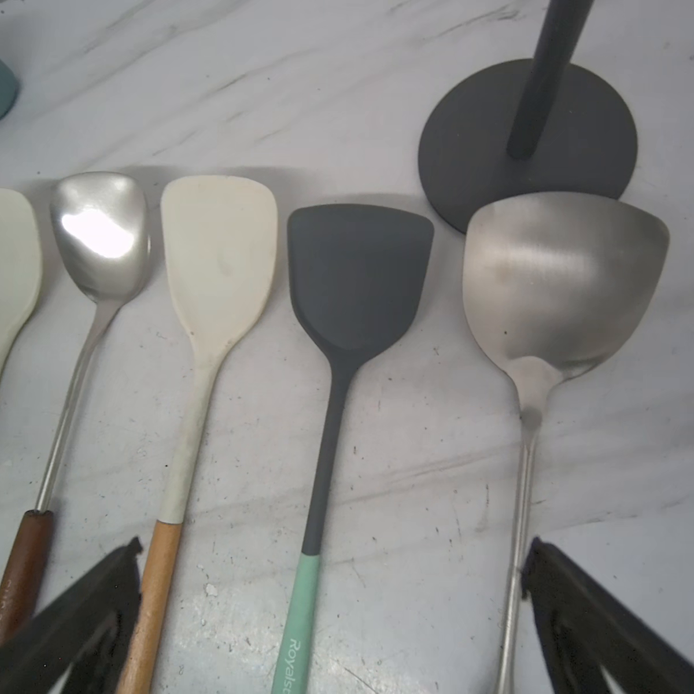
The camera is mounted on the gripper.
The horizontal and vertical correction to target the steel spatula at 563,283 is 13 centimetres right and 2 centimetres up.
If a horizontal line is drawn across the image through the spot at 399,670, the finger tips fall above it.
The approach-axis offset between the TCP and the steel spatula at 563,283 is 16 centimetres.
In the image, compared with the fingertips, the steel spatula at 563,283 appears higher.
